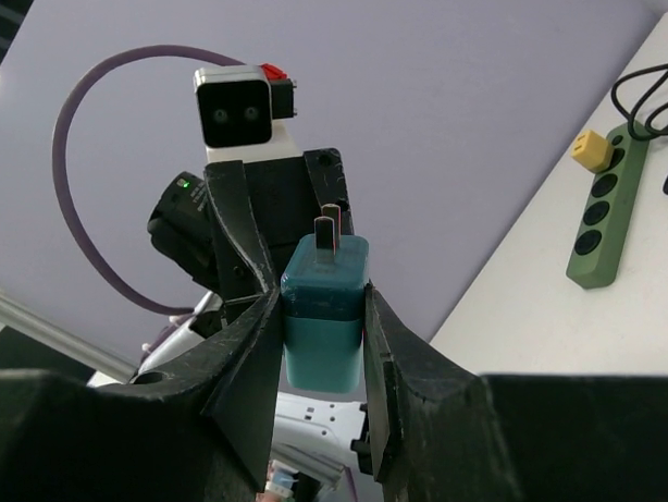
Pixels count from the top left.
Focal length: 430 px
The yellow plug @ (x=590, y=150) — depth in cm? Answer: I'd estimate 55.4 cm.
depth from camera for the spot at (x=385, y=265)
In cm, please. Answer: Somewhere near 77.8 cm.
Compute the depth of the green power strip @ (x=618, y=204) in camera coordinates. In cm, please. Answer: Somewhere near 51.6 cm.
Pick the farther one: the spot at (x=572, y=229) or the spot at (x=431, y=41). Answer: I'd go with the spot at (x=431, y=41).
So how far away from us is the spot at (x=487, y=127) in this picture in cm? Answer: About 73.5 cm.
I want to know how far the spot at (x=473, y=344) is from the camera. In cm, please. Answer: 67.4 cm from the camera.
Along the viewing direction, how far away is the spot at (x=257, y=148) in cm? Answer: That's 26.3 cm.
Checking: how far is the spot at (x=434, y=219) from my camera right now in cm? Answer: It's about 76.5 cm away.
